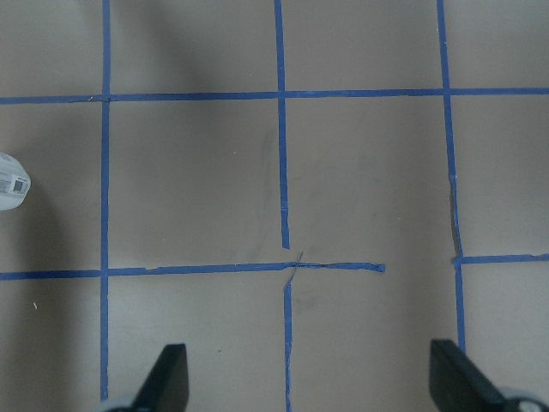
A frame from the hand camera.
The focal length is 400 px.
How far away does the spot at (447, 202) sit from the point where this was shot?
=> 0.563 m.
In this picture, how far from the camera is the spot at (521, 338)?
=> 0.561 m.
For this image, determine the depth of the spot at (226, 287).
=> 0.544 m.
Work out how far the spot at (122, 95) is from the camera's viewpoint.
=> 0.547 m.
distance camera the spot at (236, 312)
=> 0.544 m.
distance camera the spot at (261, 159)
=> 0.553 m.
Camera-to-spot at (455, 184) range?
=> 0.565 m.
